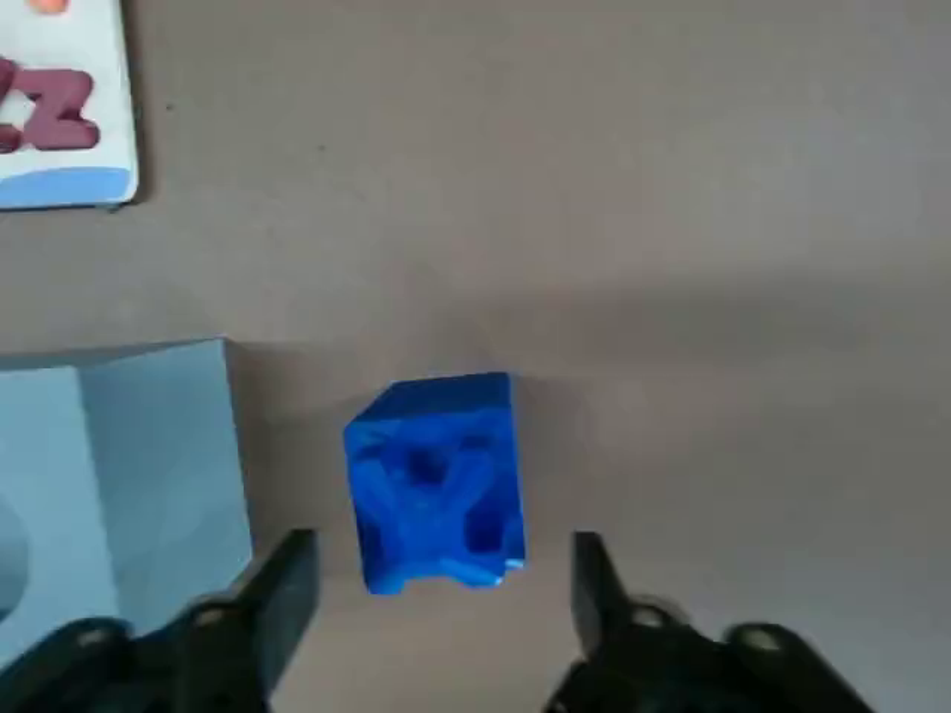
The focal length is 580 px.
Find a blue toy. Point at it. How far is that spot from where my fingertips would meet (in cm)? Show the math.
Where the fingertips would meet: pixel (447, 551), depth ~ 15.6 cm
Blue toy: pixel (434, 480), depth ~ 14.6 cm
Forward = object depth - fingertip depth = 14.6 - 15.6 = -1.0 cm
Right of the fingertips ~ -0.3 cm
Down from the fingertips ~ -2.1 cm
Straight-line distance = sqrt(forward**2 + right**2 + down**2) = sqrt((-1.0)**2 + (-0.3)**2 + (-2.1)**2) = 2.3 cm
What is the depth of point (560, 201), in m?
0.210
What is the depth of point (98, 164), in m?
0.205
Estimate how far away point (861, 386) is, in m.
0.218
